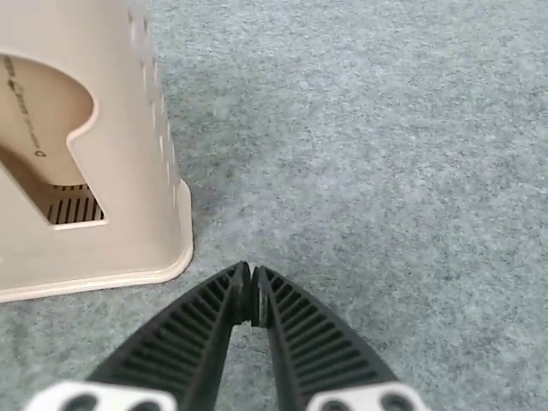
Estimate the camera's range to pixel (x=235, y=198). Roughly is fine. Answer: 0.22 m
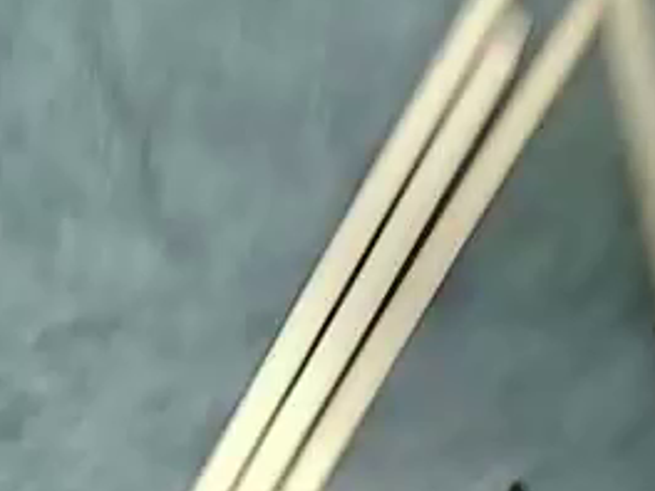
Estimate the camera's range to pixel (x=281, y=38). Roughly is fine. Answer: 0.17 m
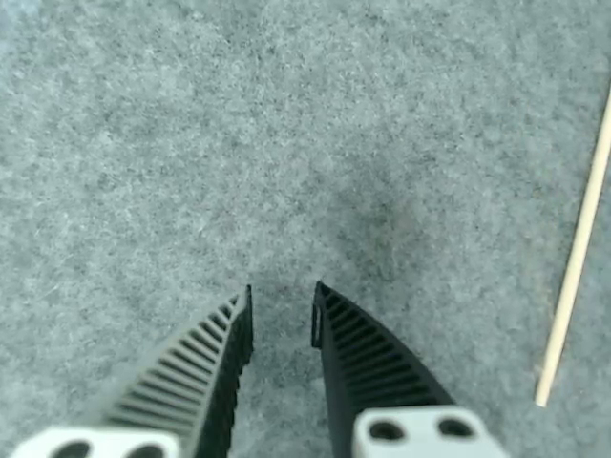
Estimate the camera's range to pixel (x=188, y=198). Roughly is fine. Answer: 0.14 m
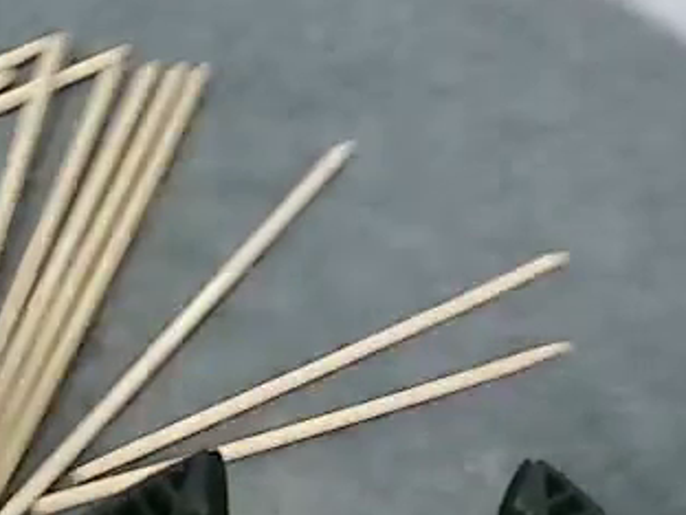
Estimate the camera's range to pixel (x=168, y=410). Roughly is fine. Answer: 0.33 m
